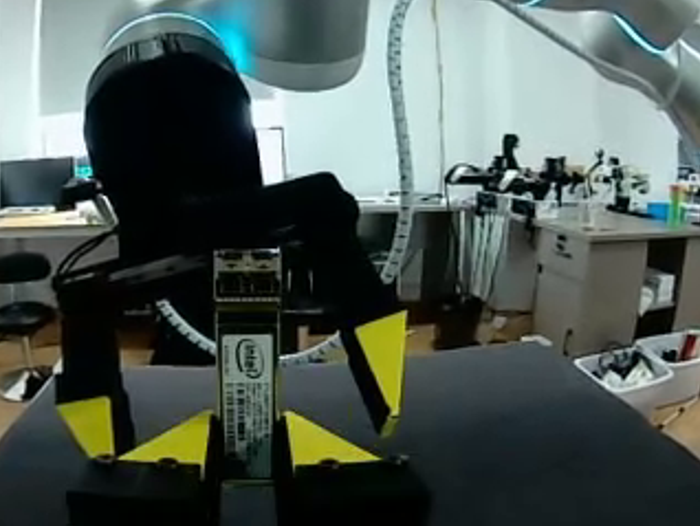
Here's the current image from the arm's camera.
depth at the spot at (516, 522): 1 foot
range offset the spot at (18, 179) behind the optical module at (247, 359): 8 feet
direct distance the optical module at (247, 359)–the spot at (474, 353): 2 feet
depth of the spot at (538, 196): 7 feet
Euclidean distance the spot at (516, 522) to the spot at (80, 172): 10 feet
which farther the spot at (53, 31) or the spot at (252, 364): the spot at (53, 31)
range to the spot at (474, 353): 2 feet
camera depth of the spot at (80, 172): 8 feet
